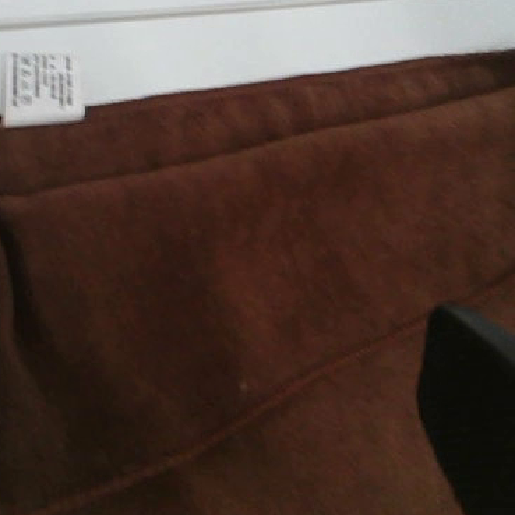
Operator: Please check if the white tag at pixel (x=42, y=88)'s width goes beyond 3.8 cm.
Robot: no
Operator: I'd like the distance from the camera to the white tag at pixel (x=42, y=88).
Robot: around 24.2 cm
